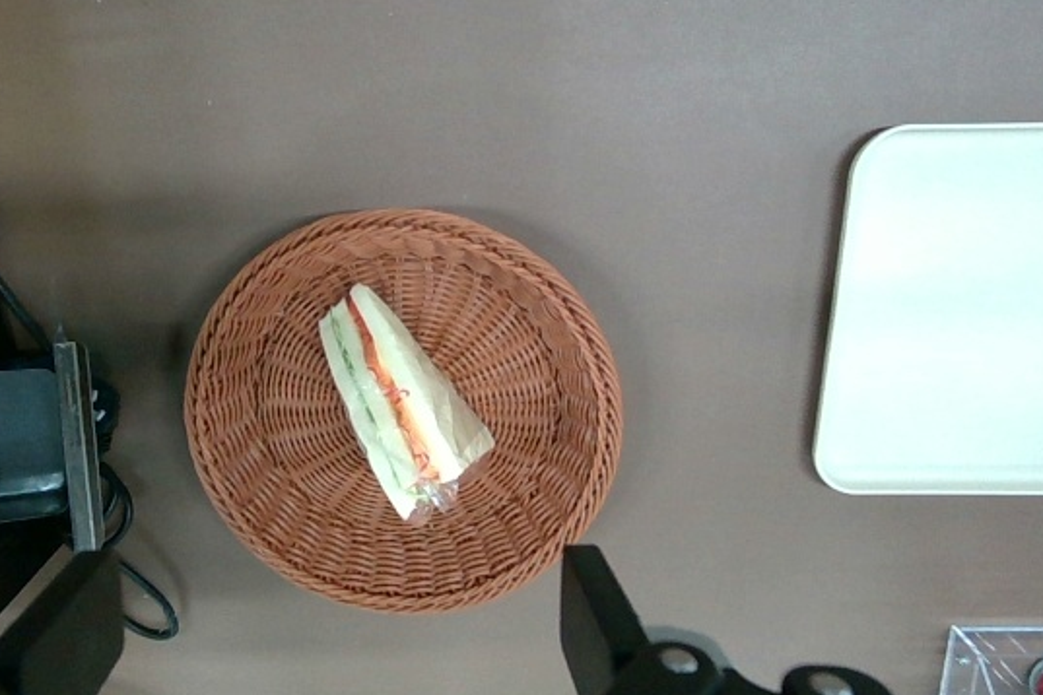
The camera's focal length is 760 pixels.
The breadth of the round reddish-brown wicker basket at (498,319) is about 29.0 cm.
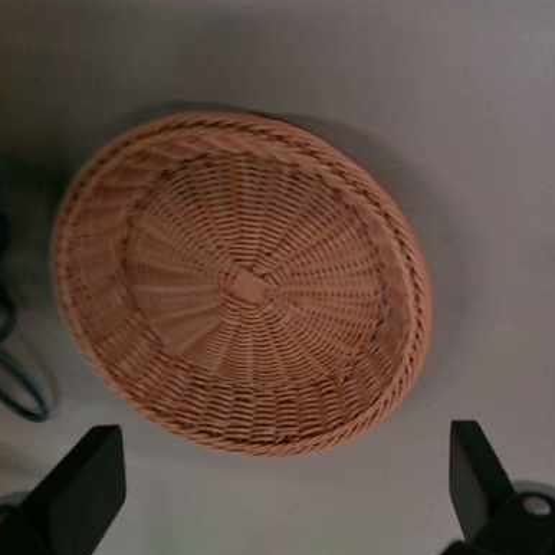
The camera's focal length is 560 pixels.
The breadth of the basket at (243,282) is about 28.8 cm.
